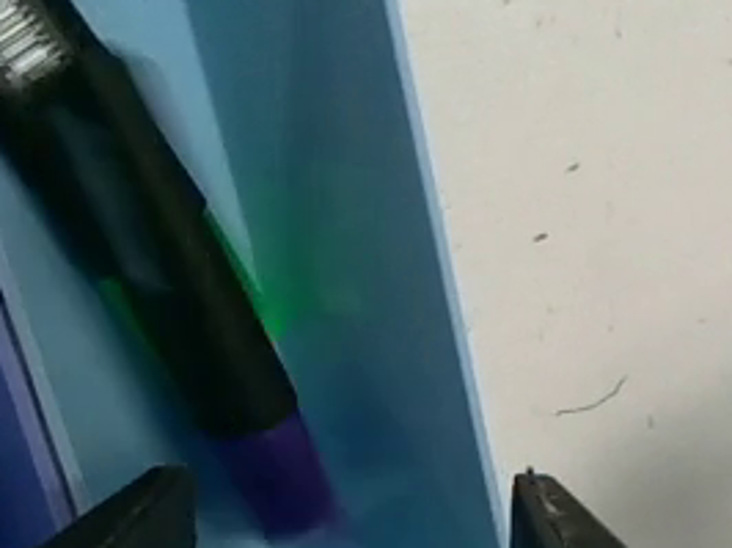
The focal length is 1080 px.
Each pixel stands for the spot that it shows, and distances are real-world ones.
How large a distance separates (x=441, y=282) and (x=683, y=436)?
0.174 metres

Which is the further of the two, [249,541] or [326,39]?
[249,541]

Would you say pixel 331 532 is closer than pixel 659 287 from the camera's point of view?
Yes

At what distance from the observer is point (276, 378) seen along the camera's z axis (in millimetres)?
220

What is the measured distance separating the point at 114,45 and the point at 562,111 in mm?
126

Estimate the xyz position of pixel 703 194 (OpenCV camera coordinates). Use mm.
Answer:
(102, -24, 327)

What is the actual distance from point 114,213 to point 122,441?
5.1 centimetres

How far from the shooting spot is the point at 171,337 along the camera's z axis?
8.31 inches

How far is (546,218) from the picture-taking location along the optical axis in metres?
0.293

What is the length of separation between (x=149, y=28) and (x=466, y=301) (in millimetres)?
105

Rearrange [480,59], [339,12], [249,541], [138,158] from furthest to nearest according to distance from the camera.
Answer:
[480,59] > [249,541] > [138,158] > [339,12]

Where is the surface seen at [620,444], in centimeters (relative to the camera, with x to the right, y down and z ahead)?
(7.5, 5.1, 31.5)

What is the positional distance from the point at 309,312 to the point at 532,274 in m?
0.084

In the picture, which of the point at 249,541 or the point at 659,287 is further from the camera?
the point at 659,287

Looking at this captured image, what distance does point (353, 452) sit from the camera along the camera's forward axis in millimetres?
235

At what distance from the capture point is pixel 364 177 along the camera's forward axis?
0.196 m

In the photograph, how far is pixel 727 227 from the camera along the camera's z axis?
1.100ft

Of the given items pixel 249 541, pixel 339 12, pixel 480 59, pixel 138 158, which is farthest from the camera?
pixel 480 59

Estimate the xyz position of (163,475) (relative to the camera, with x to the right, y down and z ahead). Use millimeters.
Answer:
(-26, 26, 139)

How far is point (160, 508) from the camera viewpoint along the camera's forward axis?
0.128 metres

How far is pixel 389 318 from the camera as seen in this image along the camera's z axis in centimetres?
20.5

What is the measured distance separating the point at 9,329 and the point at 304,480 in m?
0.104

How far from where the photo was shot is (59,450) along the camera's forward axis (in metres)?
0.150
